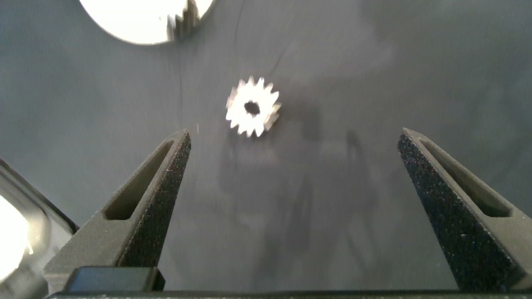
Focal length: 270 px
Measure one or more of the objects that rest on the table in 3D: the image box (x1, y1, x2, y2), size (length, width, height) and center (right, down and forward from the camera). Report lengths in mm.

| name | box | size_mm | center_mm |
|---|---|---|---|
| small metal gear | [226, 76, 281, 137] | [44, 42, 23] | [-10, -35, 225] |

